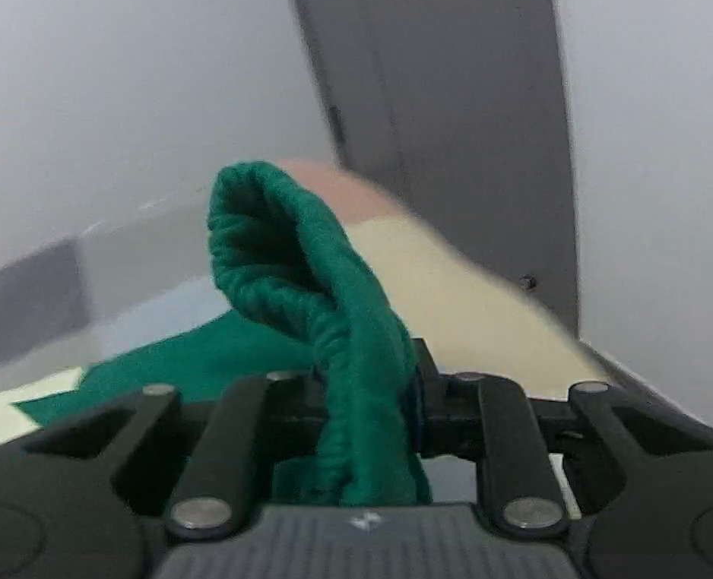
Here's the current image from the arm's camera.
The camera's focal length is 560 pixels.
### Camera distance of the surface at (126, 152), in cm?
136.5 cm.

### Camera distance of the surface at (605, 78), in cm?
61.6 cm.

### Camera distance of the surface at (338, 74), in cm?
133.4 cm.

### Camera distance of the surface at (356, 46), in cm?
117.8 cm.

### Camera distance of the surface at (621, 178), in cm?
67.3 cm.

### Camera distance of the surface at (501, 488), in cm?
6.5 cm.

